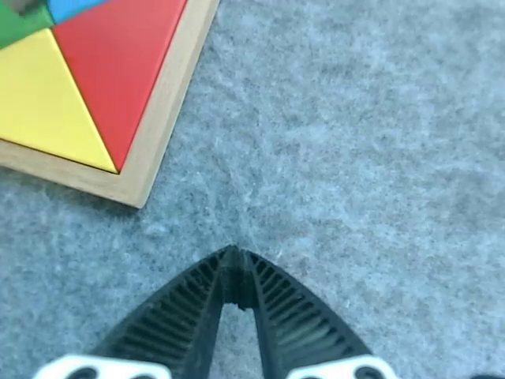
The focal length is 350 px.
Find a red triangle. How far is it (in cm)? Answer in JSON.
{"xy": [114, 43], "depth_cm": 14.1}
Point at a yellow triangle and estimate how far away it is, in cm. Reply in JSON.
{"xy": [44, 114], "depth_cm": 13.6}
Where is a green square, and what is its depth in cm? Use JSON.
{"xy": [16, 27], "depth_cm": 14.2}
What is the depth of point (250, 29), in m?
0.152
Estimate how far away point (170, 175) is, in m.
0.141
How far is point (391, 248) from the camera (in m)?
0.135
